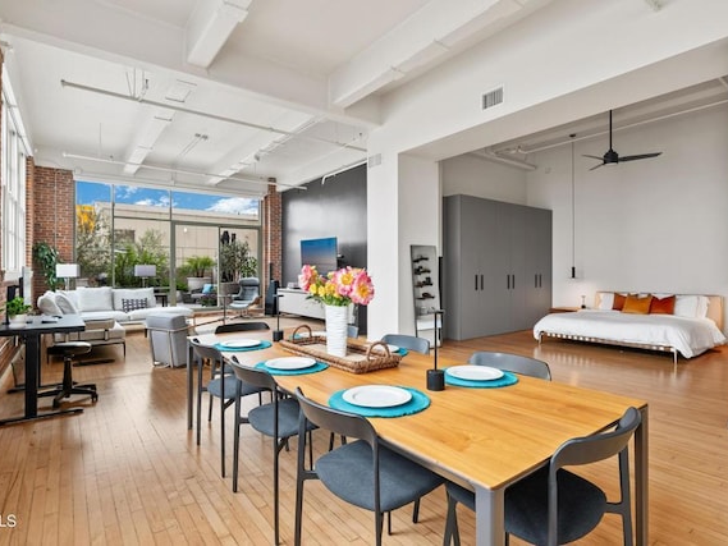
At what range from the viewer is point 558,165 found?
8589 mm

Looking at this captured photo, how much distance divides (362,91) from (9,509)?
4724 mm

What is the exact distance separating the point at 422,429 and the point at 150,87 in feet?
18.6

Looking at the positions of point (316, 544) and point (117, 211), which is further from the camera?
point (117, 211)

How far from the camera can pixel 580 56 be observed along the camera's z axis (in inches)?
151

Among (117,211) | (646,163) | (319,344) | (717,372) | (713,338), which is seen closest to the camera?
(319,344)

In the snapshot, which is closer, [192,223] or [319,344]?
[319,344]

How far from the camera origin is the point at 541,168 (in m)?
8.85

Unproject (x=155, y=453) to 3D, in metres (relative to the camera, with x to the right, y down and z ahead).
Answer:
(-1.39, 1.20, 2.82)

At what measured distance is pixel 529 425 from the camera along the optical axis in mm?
1401

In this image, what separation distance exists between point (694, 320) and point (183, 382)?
272 inches

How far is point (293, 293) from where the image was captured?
10.0m

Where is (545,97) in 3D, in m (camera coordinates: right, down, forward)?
(1.78, -1.72, 4.10)

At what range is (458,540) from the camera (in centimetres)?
166

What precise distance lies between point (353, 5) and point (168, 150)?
6.07 metres

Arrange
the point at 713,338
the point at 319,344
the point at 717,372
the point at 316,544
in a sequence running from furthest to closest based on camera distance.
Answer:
the point at 713,338, the point at 717,372, the point at 319,344, the point at 316,544

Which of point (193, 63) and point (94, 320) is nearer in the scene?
point (193, 63)

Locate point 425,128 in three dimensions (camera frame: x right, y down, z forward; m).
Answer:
(0.80, -1.88, 5.46)

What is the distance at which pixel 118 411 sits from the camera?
3664 mm

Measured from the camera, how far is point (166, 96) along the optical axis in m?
5.32

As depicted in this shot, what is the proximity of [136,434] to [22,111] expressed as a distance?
5.54 m

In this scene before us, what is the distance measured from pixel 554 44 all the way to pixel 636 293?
17.1ft

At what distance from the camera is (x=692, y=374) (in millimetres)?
4819
